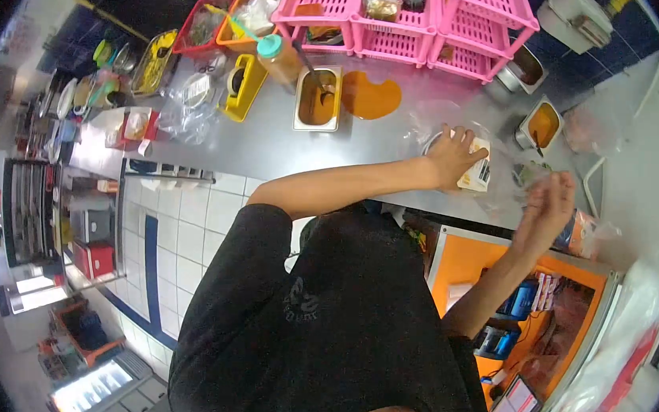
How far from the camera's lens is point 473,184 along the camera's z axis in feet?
1.337

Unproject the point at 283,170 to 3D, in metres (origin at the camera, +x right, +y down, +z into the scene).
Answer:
(-0.125, -0.095, 0.649)

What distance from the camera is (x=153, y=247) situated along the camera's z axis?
1741mm

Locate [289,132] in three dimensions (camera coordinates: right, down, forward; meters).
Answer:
(-0.113, -0.204, 0.657)

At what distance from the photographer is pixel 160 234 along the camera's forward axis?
5.641ft

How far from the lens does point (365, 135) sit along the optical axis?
61.6 cm

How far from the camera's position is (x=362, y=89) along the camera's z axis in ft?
2.059

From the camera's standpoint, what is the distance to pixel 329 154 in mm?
626

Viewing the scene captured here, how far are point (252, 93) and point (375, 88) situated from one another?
1.162ft

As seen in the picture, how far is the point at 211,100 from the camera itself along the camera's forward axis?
2.230ft

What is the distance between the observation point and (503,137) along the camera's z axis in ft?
1.915

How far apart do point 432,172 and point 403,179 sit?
5.0 cm

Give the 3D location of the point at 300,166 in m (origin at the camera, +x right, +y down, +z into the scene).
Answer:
(-0.076, -0.103, 0.632)

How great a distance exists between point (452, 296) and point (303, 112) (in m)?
0.637

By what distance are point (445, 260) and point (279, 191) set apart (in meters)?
0.497

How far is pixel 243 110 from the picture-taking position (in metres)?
0.651

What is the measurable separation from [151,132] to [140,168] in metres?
0.560
